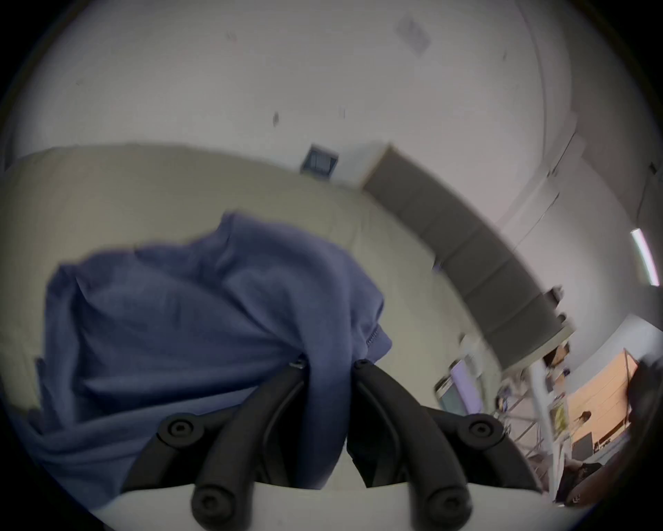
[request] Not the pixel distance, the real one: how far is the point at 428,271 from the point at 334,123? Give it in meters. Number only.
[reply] 0.790
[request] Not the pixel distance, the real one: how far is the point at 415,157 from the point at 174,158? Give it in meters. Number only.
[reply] 1.289
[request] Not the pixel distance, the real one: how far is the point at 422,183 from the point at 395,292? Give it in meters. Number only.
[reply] 0.579
